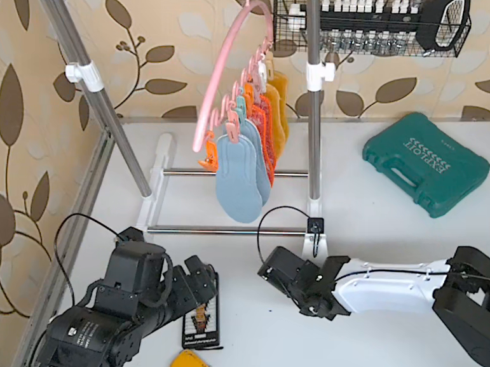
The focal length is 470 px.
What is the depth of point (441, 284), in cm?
53.5
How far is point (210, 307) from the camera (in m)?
0.90
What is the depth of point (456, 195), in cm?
102.2
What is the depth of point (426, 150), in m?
1.09
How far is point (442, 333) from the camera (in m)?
0.53
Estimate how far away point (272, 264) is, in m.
0.72
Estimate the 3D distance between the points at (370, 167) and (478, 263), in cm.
59.1
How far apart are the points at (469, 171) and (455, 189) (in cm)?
7.2
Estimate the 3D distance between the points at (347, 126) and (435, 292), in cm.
73.4
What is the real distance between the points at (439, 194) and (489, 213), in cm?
12.8
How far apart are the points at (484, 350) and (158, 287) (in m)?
0.39
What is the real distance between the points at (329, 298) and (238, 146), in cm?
26.5
